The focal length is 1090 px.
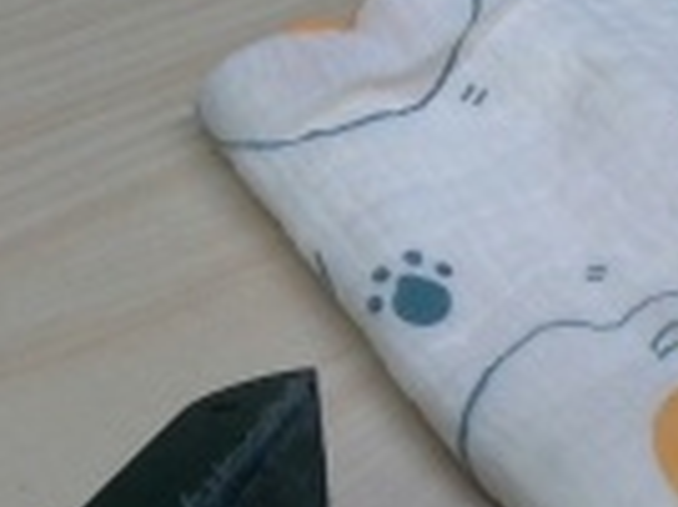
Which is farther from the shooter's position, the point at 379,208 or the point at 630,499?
the point at 379,208

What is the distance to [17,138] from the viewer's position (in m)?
0.24

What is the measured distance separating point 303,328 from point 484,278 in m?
0.04

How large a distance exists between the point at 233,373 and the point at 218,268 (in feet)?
0.09

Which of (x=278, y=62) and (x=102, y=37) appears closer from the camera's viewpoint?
(x=278, y=62)

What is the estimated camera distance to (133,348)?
0.20m

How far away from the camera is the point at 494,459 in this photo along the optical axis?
17.6 cm

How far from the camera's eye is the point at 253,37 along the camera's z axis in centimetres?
26.8

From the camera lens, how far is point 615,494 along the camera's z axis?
0.544 ft

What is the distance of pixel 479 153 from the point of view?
0.721ft

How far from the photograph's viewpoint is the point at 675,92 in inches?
8.84

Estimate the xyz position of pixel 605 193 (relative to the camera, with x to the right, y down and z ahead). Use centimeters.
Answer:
(5.2, -1.2, 21.1)

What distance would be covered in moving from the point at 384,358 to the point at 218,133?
65 mm

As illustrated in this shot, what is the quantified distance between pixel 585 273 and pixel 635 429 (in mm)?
36

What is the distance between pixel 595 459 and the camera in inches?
6.71

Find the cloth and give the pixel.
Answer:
(675, 198)

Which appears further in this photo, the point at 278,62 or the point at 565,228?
the point at 278,62

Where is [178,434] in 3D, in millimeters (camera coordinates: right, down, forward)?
(-12, 14, 88)
